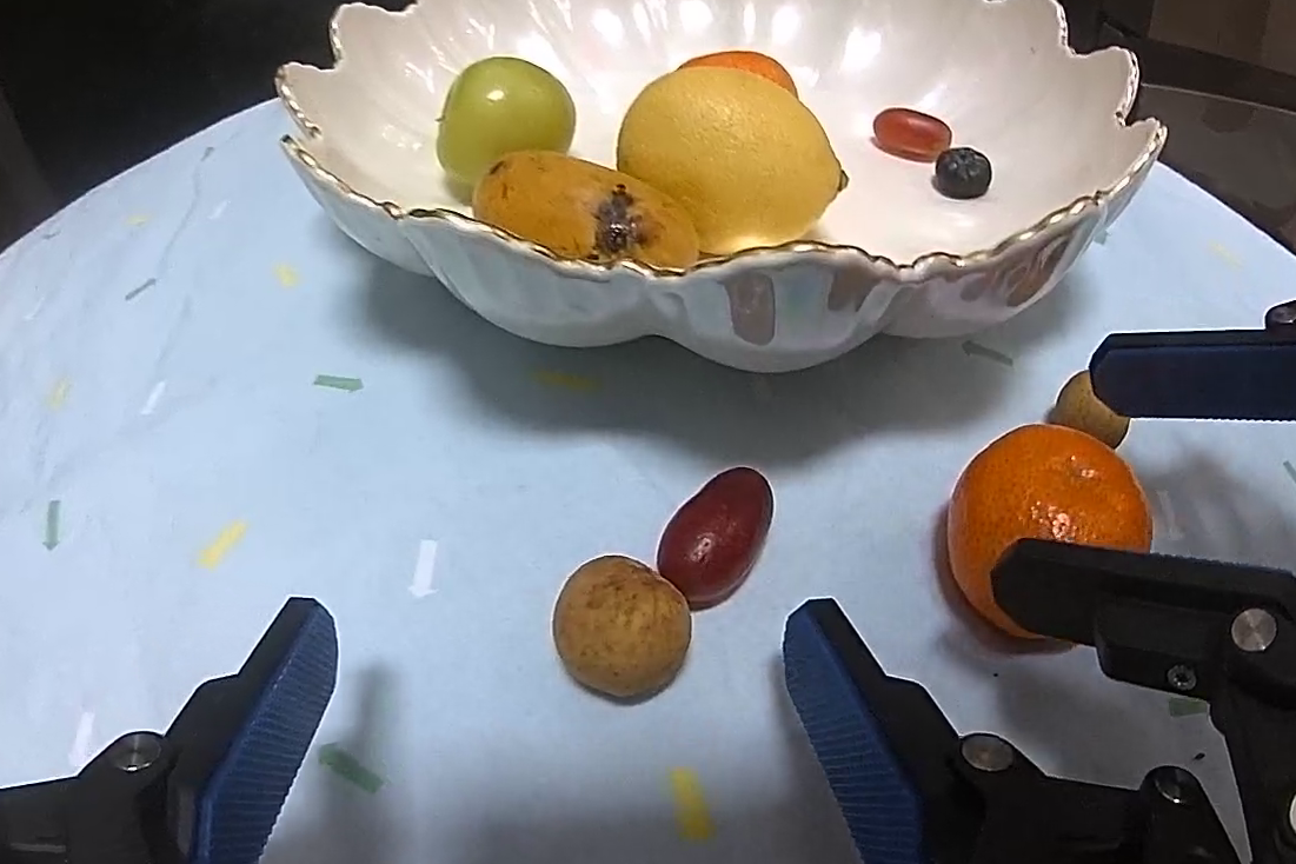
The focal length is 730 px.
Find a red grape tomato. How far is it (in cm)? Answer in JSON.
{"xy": [716, 533], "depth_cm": 14.1}
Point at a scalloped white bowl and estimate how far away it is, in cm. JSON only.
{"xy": [744, 323], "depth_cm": 13.0}
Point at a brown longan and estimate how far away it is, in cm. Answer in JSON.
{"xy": [623, 639], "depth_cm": 12.4}
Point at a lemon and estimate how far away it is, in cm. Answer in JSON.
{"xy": [725, 158], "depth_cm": 17.1}
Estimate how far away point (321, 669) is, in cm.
10.7
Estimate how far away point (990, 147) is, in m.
0.221
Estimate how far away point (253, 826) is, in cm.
7.4
